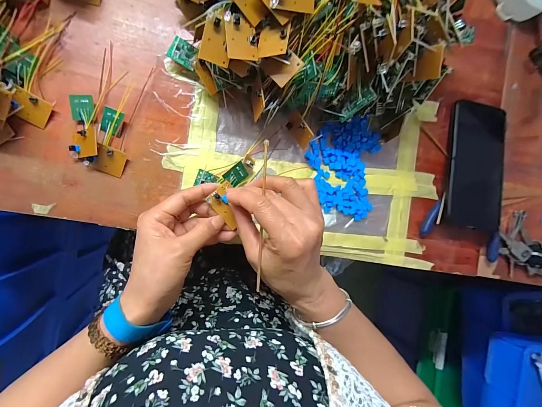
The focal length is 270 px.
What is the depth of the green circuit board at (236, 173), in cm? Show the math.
Edge pixels: (228, 182), (248, 164)
Physical span: about 3.1 cm
Span in pixels = sqrt((248 - 228)^2 + (182 - 164)^2) = 27 px
Depth = focal length * physical span / span in pixels = 270 * 3.1 / 27 = 31.0 cm
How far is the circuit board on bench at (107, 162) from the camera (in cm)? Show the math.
Edge pixels: (96, 156), (125, 166)
Physical span: about 3.6 cm
Span in pixels = sqrt((125 - 96)^2 + (166 - 156)^2) = 31 px
Depth = focal length * physical span / span in pixels = 270 * 3.6 / 31 = 31.4 cm
